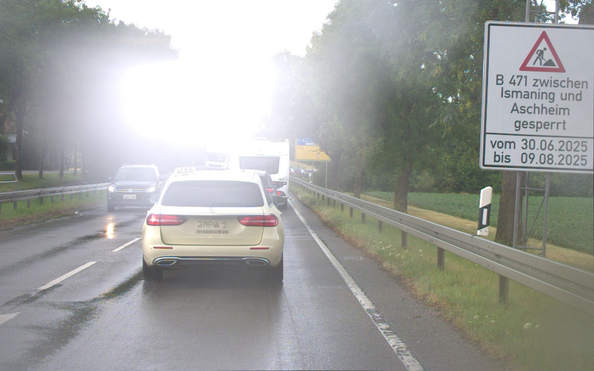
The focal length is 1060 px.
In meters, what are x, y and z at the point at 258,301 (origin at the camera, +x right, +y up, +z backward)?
(-0.44, -1.41, -12.50)

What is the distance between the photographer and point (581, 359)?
7.99 metres

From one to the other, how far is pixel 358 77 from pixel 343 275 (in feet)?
84.8

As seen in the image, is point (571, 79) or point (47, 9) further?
point (47, 9)

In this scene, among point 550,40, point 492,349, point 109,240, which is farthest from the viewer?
point 109,240

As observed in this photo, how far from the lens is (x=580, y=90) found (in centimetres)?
1784

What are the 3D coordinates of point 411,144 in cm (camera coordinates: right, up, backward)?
(453, 144, -4109)

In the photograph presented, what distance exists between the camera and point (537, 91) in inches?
703

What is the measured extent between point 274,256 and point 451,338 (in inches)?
152

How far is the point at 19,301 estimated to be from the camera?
11907 millimetres

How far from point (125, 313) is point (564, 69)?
32.6 ft

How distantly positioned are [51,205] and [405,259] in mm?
20720

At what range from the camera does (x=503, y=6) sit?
72.1 ft

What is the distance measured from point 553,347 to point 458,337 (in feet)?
3.77

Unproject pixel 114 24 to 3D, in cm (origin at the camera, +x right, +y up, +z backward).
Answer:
(-1088, 938, -6369)

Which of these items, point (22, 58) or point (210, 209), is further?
point (22, 58)

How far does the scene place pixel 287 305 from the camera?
12.7 m

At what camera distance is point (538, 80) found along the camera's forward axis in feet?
58.5

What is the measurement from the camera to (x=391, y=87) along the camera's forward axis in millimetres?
40382

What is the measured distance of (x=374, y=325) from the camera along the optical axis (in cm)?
1027

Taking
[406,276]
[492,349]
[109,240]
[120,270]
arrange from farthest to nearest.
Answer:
[109,240] > [120,270] > [406,276] > [492,349]

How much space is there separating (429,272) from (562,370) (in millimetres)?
6831

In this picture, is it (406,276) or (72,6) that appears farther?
(72,6)
